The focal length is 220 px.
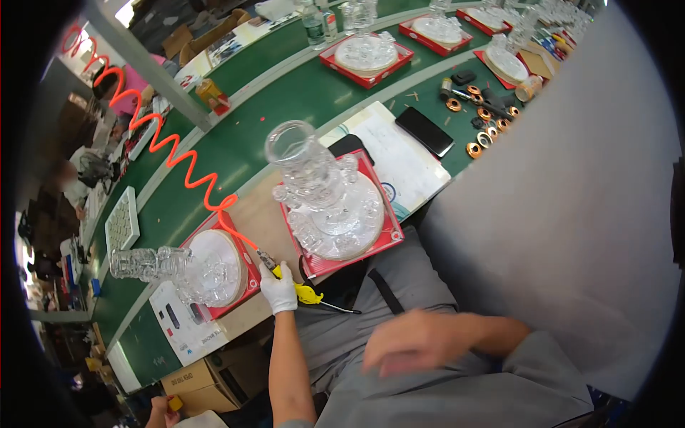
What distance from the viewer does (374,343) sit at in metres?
0.21

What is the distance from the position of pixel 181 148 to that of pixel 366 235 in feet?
2.50

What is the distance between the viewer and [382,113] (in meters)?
0.57

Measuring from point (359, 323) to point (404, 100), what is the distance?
61.5cm

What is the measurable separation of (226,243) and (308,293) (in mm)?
251

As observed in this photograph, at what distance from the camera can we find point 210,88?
50.8cm

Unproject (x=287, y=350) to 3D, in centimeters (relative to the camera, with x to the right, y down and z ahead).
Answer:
(-12.7, 27.8, 36.8)

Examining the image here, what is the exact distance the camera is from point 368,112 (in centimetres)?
57.5

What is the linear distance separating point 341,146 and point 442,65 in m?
0.50

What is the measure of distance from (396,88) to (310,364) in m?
0.79

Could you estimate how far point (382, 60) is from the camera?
57.9 cm

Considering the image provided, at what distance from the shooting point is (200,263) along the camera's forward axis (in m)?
0.48

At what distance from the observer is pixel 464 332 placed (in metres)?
0.20

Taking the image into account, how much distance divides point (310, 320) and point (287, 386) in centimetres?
25.9

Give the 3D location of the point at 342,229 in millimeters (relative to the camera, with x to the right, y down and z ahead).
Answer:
(-19, 37, 480)

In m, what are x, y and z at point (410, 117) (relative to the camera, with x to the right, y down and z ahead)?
(0.169, -0.269, 0.567)

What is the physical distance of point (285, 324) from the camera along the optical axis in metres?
0.42

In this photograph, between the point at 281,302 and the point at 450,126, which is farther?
the point at 450,126

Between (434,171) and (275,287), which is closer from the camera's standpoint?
(275,287)

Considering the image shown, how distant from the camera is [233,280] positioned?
0.47 meters
